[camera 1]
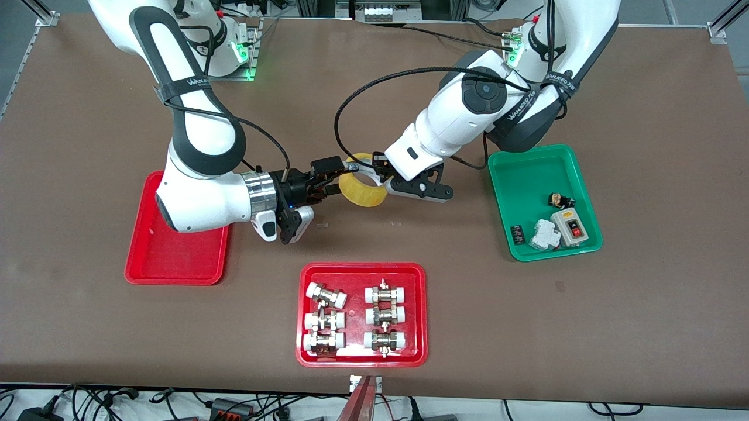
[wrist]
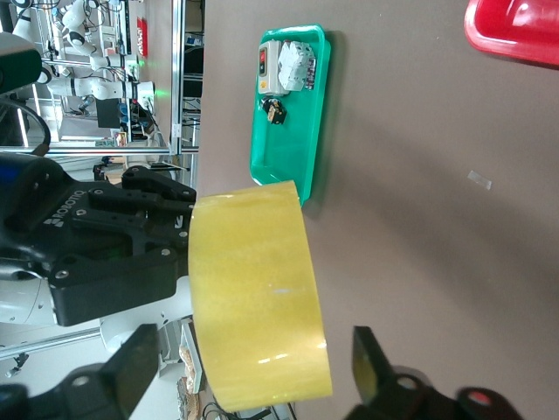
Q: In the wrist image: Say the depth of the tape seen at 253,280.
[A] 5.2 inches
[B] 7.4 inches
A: [A] 5.2 inches
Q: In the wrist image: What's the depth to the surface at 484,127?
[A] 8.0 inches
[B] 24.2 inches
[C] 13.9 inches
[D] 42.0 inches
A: [C] 13.9 inches
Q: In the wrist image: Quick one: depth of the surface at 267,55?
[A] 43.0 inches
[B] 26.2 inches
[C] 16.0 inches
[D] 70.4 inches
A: [B] 26.2 inches
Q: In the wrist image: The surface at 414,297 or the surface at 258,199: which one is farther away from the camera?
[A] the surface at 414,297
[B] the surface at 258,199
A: [A] the surface at 414,297
